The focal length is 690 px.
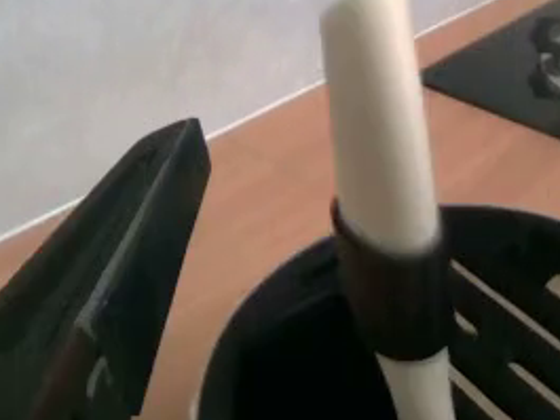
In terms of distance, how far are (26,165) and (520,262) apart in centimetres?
50.5

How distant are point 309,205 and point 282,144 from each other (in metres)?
0.110

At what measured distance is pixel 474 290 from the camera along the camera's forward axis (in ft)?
0.598

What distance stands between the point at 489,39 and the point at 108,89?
40.4 cm

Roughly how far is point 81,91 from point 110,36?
0.052m

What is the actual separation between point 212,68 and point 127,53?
0.085 meters

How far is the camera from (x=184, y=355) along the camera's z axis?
0.440 metres

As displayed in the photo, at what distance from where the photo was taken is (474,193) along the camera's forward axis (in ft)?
1.755

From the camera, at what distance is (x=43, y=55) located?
0.571 metres

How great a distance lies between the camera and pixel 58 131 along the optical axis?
1.998 feet

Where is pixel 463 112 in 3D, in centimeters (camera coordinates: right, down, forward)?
(17.6, -9.3, 64.0)

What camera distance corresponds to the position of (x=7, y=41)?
21.71 inches

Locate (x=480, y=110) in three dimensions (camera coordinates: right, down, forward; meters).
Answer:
(0.191, -0.095, 0.634)

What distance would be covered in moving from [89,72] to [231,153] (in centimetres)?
13.5

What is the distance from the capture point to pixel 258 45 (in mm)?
685

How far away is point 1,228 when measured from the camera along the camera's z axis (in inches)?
24.38

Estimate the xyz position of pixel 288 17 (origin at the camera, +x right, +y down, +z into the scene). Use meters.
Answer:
(0.010, -0.192, 0.689)

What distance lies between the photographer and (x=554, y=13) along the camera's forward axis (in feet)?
2.430
